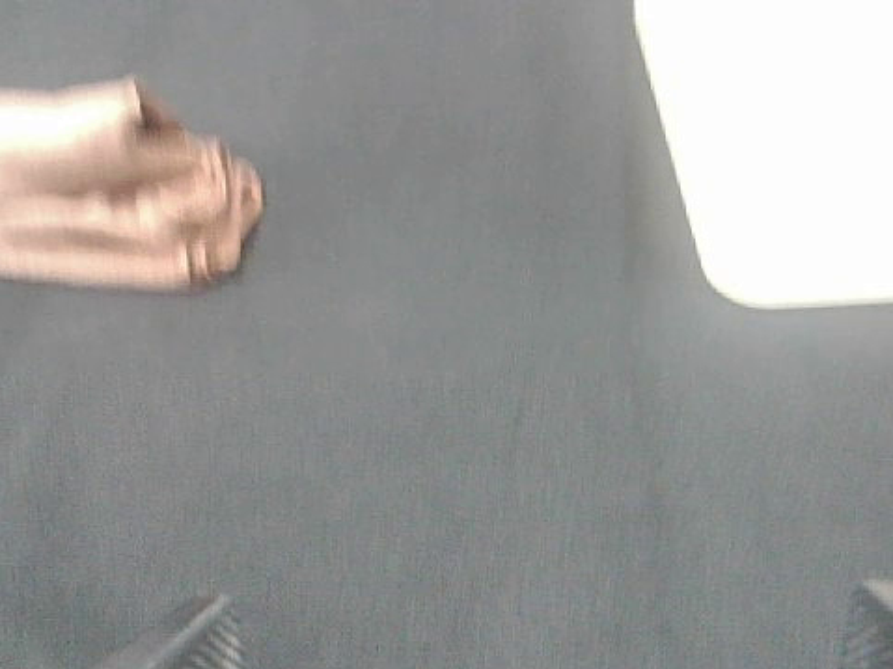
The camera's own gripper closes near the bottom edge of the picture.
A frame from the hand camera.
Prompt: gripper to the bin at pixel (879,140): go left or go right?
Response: right

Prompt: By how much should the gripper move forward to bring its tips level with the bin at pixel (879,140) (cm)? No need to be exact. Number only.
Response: 28

